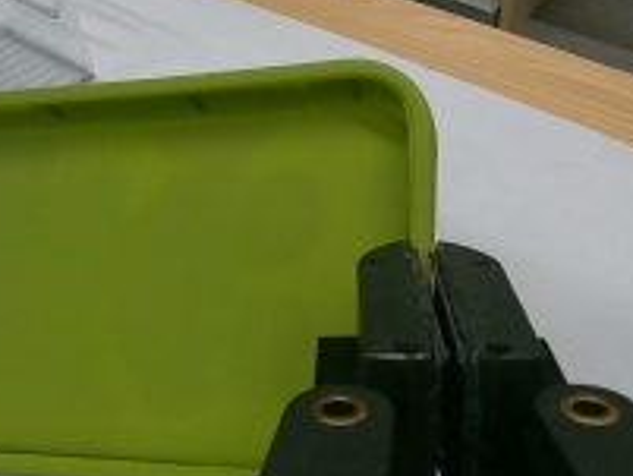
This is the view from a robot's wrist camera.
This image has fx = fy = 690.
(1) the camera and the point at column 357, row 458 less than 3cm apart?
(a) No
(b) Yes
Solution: a
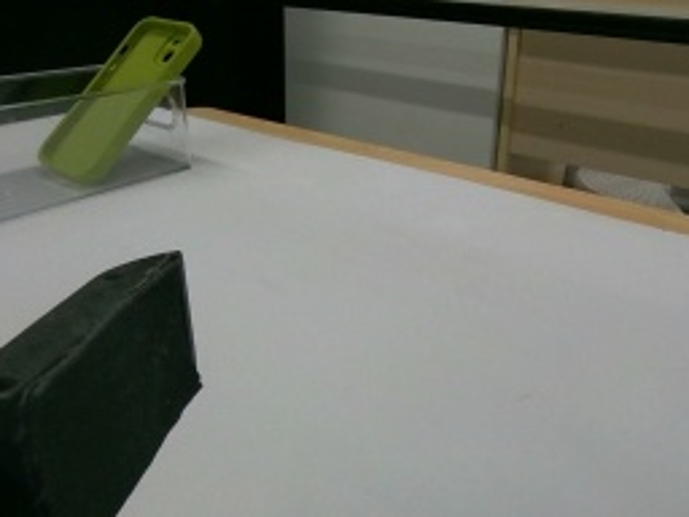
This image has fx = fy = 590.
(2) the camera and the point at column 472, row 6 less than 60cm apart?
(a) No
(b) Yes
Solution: a
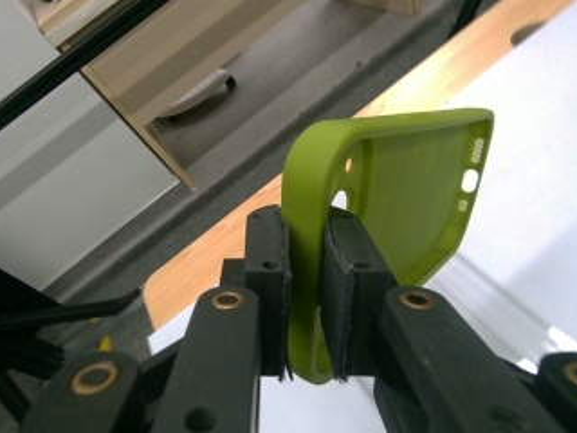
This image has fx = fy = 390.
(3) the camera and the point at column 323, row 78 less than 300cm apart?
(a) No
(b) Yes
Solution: b
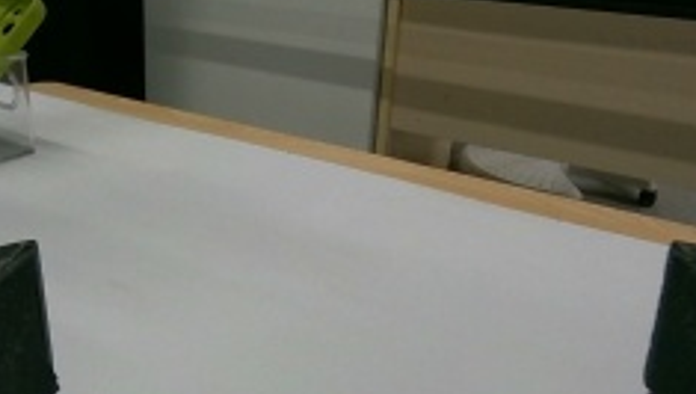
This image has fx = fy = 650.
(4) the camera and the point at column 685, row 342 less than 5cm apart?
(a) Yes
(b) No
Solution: b
